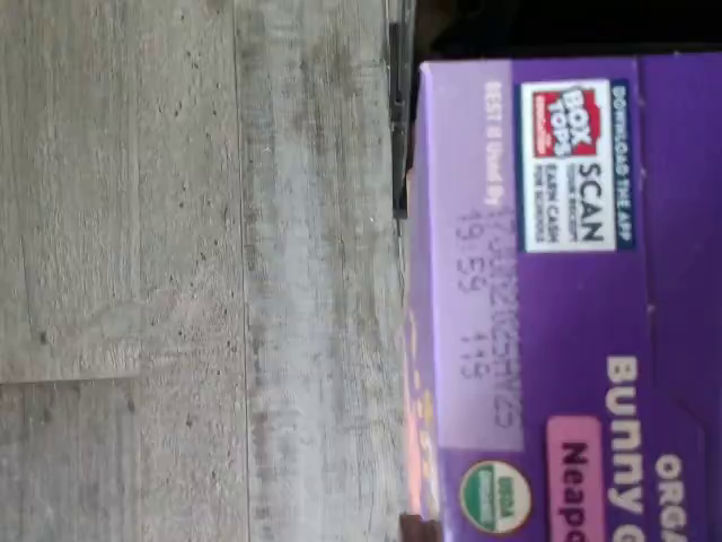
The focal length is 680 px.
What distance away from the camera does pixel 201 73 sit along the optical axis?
38.5cm

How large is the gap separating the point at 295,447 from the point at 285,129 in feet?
0.576

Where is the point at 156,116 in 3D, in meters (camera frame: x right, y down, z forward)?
(-0.120, -0.093, 0.383)

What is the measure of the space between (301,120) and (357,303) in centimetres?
10.7

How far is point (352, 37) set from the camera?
0.386 m

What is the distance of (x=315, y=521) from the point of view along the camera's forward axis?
0.364 m

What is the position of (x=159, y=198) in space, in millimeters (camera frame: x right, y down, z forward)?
(-117, -47, 379)

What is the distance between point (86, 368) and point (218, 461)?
0.288 ft

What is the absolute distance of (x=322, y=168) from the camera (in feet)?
1.248

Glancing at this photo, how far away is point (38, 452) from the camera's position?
368 millimetres

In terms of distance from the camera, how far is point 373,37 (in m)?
0.386

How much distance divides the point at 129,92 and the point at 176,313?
0.128m

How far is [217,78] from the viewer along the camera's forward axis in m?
0.385

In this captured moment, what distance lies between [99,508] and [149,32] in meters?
0.263

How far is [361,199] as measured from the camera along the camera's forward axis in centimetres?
37.9

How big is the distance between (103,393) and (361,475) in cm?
14.7

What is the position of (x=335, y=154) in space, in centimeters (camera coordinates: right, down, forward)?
(-2.0, -7.2, 38.1)

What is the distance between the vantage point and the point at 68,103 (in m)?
0.385
